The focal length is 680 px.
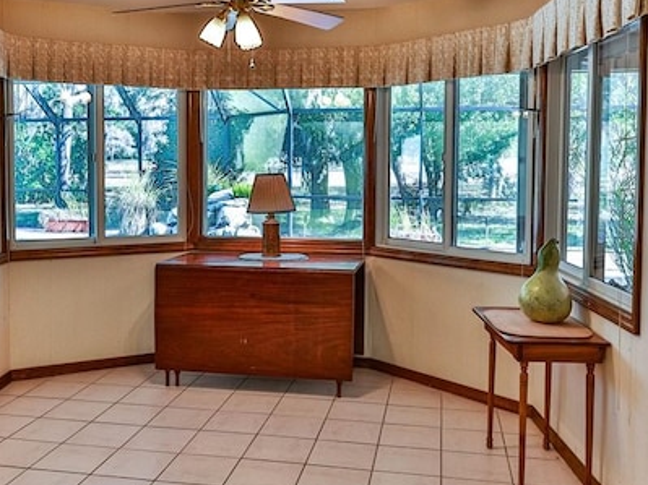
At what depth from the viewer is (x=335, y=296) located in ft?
12.6

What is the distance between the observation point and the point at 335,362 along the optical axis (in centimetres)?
388

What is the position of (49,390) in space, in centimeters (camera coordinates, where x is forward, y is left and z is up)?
(395, 160, -86)

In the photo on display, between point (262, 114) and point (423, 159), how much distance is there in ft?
3.61

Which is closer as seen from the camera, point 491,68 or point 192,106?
point 491,68

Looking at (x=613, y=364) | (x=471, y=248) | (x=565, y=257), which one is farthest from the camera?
(x=471, y=248)

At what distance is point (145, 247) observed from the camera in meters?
4.36

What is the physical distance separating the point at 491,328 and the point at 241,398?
1611 millimetres

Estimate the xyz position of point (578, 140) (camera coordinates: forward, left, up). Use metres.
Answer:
(3.15, -1.15, 0.47)

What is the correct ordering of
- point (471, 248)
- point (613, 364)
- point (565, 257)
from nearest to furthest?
point (613, 364)
point (565, 257)
point (471, 248)

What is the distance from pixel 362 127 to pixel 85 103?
174cm

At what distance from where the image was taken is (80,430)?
11.0 ft

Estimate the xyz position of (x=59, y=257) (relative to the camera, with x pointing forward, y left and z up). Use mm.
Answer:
(4113, 1621, -89)

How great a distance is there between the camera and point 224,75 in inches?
169

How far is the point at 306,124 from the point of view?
14.5 feet

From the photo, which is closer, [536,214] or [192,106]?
[536,214]

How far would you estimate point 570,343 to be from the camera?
2.70 meters

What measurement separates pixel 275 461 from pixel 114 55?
8.38ft

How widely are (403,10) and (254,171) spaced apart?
1374mm

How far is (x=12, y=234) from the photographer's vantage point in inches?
157

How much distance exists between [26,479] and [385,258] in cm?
236

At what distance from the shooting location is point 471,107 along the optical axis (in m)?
3.87

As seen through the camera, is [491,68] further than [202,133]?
No
